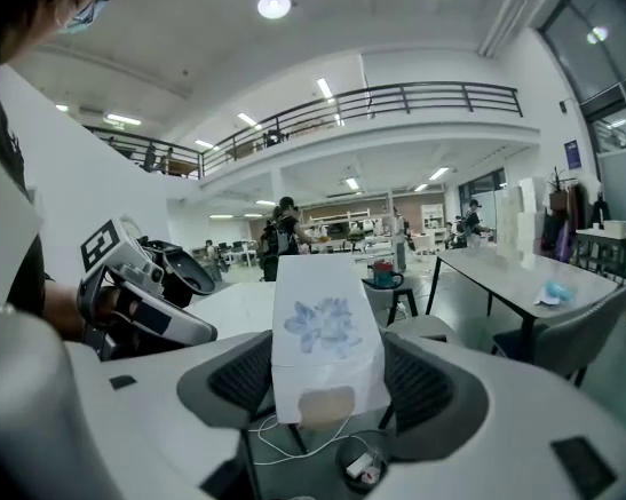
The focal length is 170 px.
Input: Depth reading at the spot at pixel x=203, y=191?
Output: 4.08 m
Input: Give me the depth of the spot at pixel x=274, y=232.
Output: 1.87 m
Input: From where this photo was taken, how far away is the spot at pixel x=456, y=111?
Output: 2.00 m
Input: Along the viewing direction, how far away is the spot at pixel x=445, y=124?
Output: 2.03 m
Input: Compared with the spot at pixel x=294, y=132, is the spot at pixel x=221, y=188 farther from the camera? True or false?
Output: true
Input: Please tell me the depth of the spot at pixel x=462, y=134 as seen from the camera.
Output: 1.96 m
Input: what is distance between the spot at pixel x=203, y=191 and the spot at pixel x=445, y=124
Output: 5.51 m
